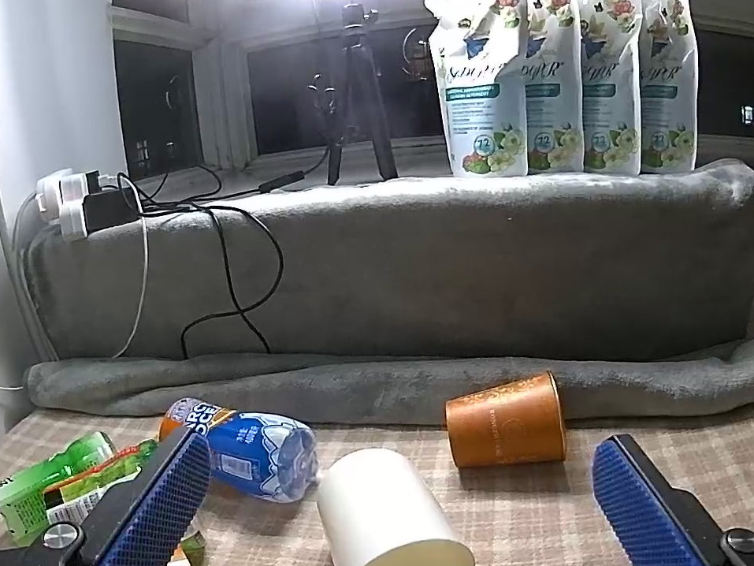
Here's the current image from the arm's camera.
Looking at the picture, is the orange patterned cup at (514, 422) down or up from the white cup at (401, 565)? Just say which.
=> up
Considering only width, is the orange patterned cup at (514, 422) too wide to pass between fingers opened to 10 cm?
=> no
which way would the orange patterned cup at (514, 422) have to go, left or right, to be in the middle of the frame horizontally?
=> left
Seen from the camera, does the white cup at (401, 565) have to move closer or farther to get over to the orange patterned cup at (514, 422)?
=> farther
